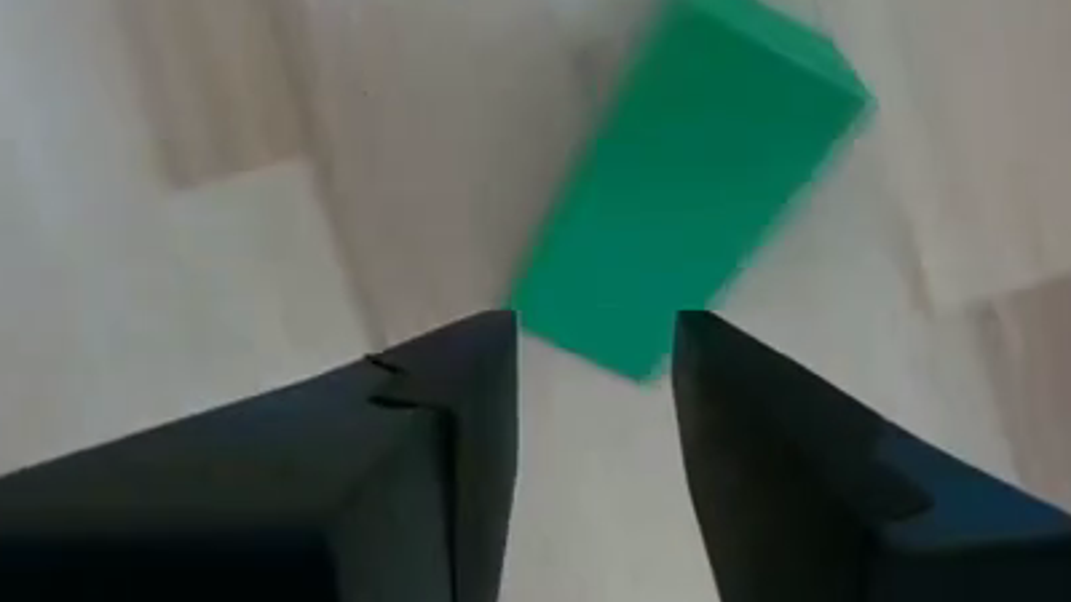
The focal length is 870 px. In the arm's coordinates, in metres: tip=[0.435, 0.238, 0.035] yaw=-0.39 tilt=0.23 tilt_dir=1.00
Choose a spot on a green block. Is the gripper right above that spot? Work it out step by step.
Green block: at (686, 169)
Going straight down, the gripper lands at: (578, 301)
Error right in the image ≈ 0.016 m
Error up in the image ≈ 0.021 m
Image right, in the arm's axes = (cos(yaw), sin(yaw)) = (cos(-0.39), sin(-0.39)) = (0.925, -0.380)
Image up, in the arm's axes = (-sin(yaw), cos(yaw)) = (0.380, 0.925)
Move = error right * image right + error up * image up = 0.016 * (0.925, -0.380) + 0.021 * (0.380, 0.925) = (0.023, 0.013) m
New position = tip + move = (0.435, 0.238) + (0.023, 0.013) = (0.458, 0.251) m
Length of the move = sqrt(0.023^2 + 0.013^2) = 0.026 m
Lined up (within 0.02 m)? 0.026 >= 0.02, so no
